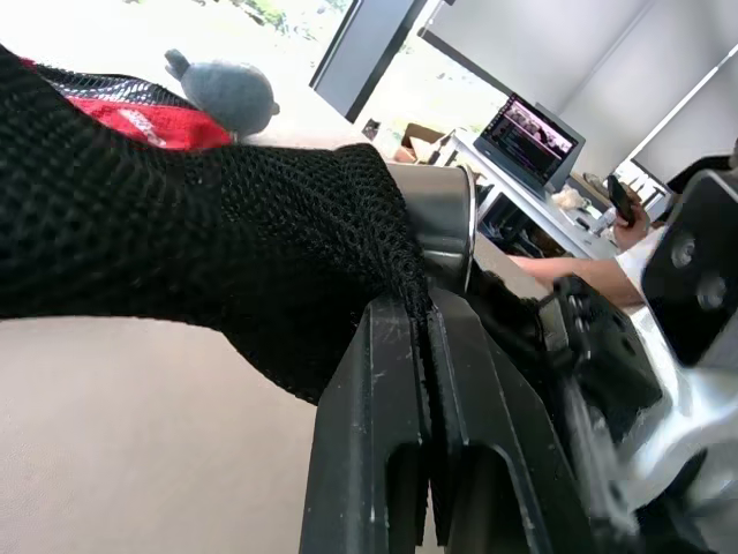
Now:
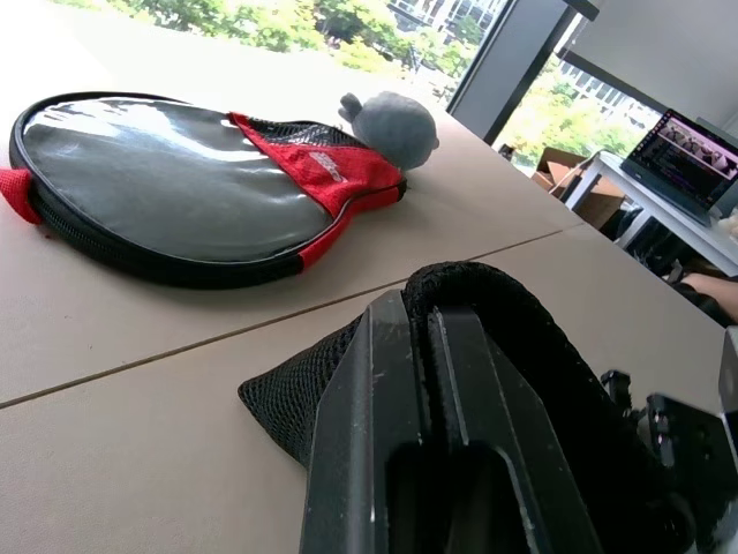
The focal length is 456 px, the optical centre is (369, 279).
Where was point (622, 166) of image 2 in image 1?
[475, 144]
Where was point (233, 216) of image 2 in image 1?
hidden
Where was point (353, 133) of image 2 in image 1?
[182, 92]
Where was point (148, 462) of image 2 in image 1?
out of view
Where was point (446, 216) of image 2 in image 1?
hidden
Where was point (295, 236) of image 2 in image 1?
hidden
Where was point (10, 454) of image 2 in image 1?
out of view
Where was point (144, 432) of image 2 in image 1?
out of view
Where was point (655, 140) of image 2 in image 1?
[502, 120]
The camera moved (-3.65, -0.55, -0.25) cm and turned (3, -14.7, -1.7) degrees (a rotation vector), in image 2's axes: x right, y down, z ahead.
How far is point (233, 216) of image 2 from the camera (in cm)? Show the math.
In image 1: hidden, so can't triangulate
Depth by eye: about 25.1 cm
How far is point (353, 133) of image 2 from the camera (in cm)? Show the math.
In image 1: (182, 92)
Lens distortion: small
Without the rotation = (182, 92) rotated by (-3, 14.7, 1.7) degrees = (315, 127)
Disparity in x = 315 - 353 = -38 px
Pixels from centre = 315 - 369 = -54 px
Depth = (focal length * move right - pixels from centre * move ahead) / disparity = (456 * (-3.65) - (-54) * (-0.25)) / (-38) = (-1664.4 - 13.5) / (-38) = -1677.9 / (-38) = 44.2 cm
